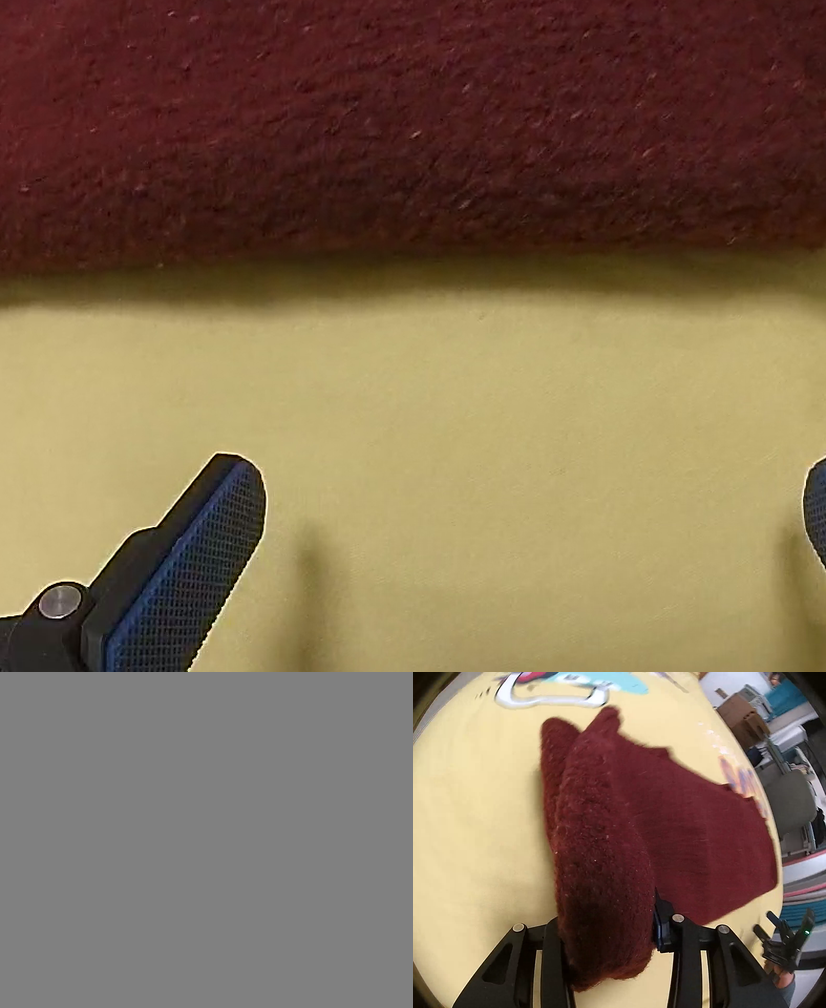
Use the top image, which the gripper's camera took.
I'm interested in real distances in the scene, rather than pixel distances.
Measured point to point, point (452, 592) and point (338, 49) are 13 cm apart.
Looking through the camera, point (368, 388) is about 15 cm away.
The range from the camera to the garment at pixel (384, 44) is 14 cm.
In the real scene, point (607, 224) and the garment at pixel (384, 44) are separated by 7 cm, point to point.
